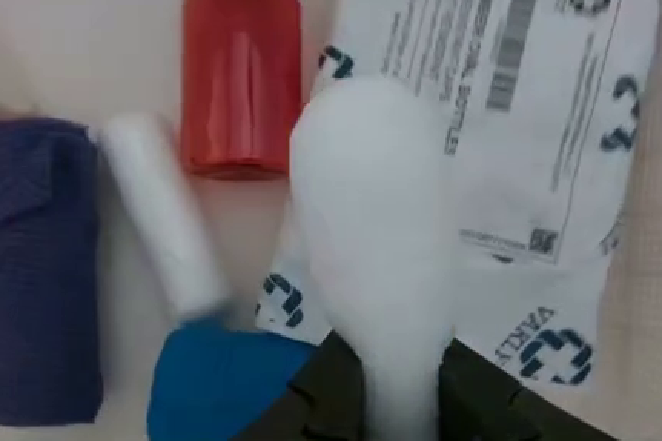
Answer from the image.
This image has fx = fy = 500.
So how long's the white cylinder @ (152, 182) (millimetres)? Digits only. 82
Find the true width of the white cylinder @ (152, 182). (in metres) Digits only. 0.024
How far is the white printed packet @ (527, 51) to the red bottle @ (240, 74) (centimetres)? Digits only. 9.5
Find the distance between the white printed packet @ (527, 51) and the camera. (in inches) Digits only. 6.3
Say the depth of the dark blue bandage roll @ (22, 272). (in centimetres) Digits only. 16.3
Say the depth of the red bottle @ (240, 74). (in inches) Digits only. 6.5
